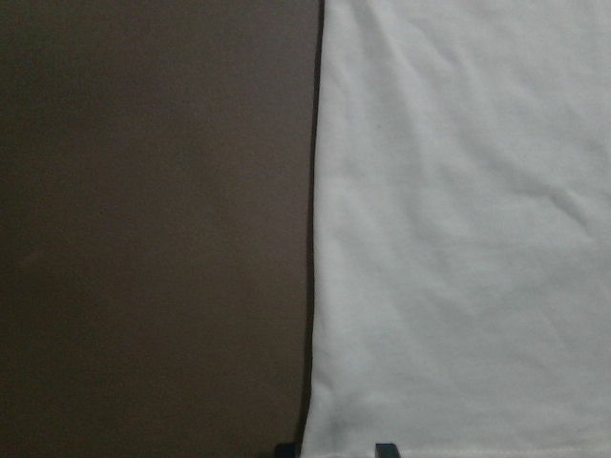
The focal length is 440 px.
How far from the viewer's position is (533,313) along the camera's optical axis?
0.174 meters

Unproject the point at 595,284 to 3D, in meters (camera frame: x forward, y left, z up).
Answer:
(0.179, -0.117, -0.022)

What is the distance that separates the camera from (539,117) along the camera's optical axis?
0.590ft

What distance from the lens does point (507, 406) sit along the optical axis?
170 mm

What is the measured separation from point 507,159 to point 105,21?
0.158m

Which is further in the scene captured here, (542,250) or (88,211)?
(542,250)

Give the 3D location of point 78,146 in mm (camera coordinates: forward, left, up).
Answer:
(151, 77, 29)

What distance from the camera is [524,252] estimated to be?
17.5 cm

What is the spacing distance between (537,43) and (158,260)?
17.2 centimetres

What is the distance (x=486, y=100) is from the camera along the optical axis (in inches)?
6.94

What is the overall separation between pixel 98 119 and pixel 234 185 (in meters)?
0.051

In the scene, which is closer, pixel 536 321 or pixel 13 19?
pixel 13 19

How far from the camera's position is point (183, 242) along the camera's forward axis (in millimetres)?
155

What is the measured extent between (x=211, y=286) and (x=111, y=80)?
8.0 cm

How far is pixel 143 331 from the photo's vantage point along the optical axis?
151 millimetres

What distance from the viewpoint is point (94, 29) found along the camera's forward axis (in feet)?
0.506

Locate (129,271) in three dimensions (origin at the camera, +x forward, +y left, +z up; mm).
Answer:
(151, 60, -14)

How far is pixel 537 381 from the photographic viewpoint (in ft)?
0.565

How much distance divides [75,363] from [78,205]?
52 millimetres

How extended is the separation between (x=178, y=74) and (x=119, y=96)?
0.85 inches
